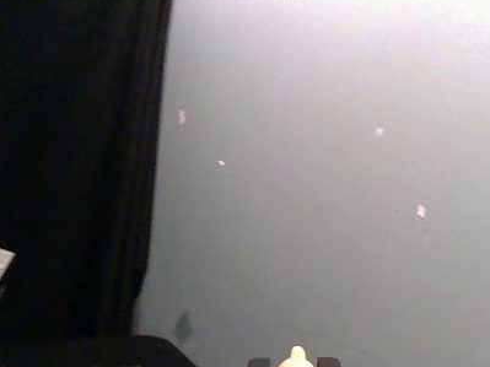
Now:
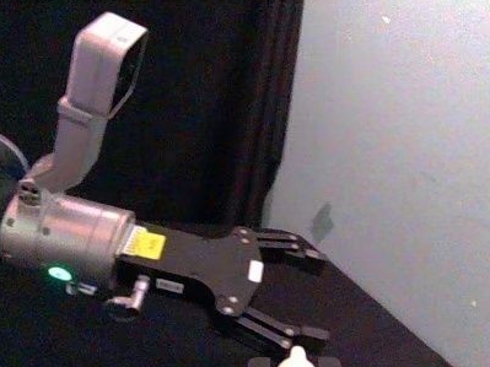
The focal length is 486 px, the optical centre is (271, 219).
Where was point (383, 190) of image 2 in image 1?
[228, 302]
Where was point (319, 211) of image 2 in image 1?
[181, 317]
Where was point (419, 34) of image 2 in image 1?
[244, 180]
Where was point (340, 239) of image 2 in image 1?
[199, 343]
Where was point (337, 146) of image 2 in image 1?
[191, 262]
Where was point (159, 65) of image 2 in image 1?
[27, 195]
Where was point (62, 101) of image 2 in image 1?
out of view
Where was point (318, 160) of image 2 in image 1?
[177, 273]
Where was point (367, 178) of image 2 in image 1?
[216, 291]
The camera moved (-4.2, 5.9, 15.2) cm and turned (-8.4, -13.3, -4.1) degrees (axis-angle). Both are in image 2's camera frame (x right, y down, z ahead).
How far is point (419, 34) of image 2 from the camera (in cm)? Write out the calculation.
In image 1: (244, 180)
Lens distortion: small
With the camera's turn undone = (244, 180) rotated by (8.4, 13.3, 4.1) degrees = (364, 108)
Parallax in y = 108 - 34 = 74 px
Pixels from centre = 108 - 219 = -111 px
Depth = (focal length * move down - pixels from centre * move ahead) / parallax = (486 * 5.9 - (-111) * 15.2) / 74 = (2867.4 - (-1687.2)) / 74 = 4554.6 / 74 = 61.5 cm
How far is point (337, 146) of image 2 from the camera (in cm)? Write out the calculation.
In image 1: (191, 262)
Lens distortion: small
With the camera's turn undone = (191, 262) rotated by (8.4, 13.3, 4.1) degrees = (304, 189)
Parallax in y = 189 - 146 = 43 px
Pixels from centre = 189 - 219 = -30 px
Depth = (focal length * move down - pixels from centre * move ahead) / parallax = (486 * 5.9 - (-30) * 15.2) / 43 = (2867.4 - (-456)) / 43 = 3323.4 / 43 = 77.3 cm
